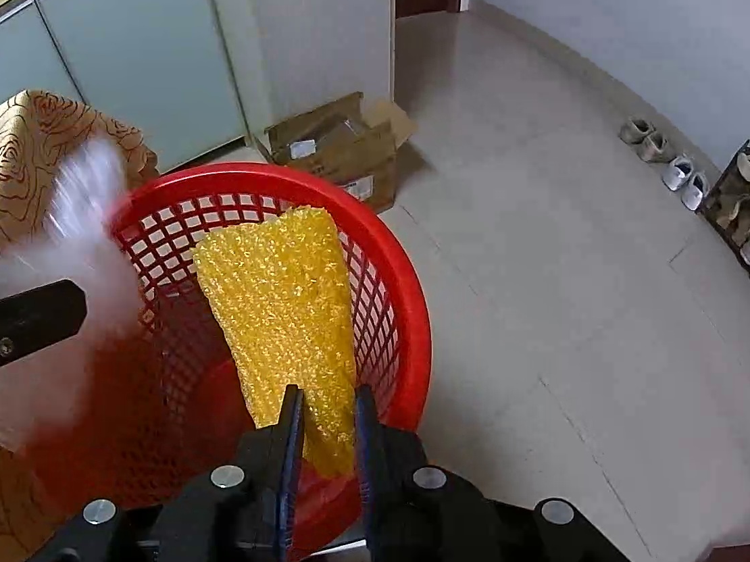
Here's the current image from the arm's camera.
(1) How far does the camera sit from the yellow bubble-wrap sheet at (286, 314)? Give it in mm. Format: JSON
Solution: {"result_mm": 123}
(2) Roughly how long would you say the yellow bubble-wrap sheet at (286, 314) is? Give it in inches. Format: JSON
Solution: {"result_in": 3.3}
